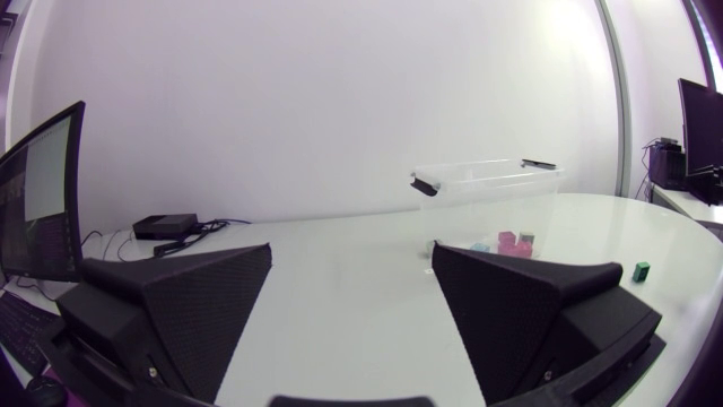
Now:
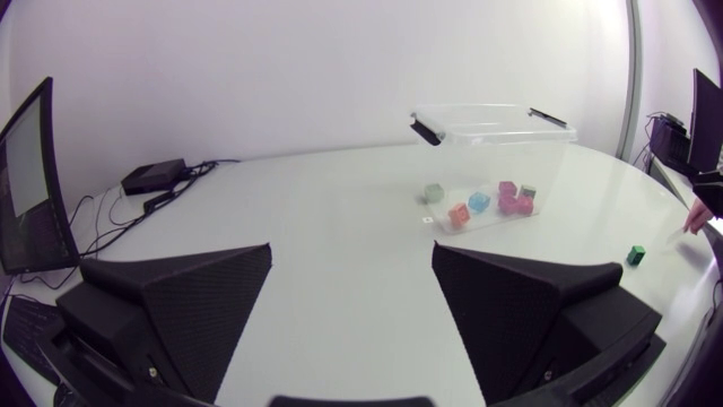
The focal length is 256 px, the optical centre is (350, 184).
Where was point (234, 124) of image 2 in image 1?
[247, 187]
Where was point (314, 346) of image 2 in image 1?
[316, 378]
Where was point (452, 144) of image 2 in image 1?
[447, 191]
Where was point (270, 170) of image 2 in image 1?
[280, 231]
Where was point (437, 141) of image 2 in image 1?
[434, 192]
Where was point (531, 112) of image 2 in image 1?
[524, 163]
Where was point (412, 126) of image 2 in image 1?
[412, 184]
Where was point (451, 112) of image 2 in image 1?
[448, 171]
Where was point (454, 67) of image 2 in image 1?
[452, 133]
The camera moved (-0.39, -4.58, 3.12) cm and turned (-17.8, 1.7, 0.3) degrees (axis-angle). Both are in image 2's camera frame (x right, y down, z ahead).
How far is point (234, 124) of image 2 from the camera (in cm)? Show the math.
Same point in image 1: (247, 187)
Lens distortion: too large to triangulate
Estimated depth ≈ 70.9 cm
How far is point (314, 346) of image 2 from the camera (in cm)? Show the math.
Same point in image 1: (316, 378)
Lens distortion: too large to triangulate
Estimated depth ≈ 24.8 cm
